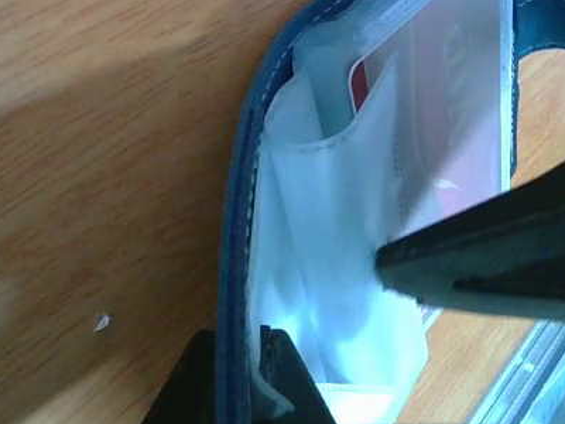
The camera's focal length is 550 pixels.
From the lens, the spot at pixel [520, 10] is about 0.154 m away.
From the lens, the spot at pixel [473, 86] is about 0.132 m away.
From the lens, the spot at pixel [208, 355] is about 0.082 m away.
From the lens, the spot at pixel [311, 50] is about 0.093 m away.
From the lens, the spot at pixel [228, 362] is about 0.071 m away.
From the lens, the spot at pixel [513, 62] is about 0.153 m away.
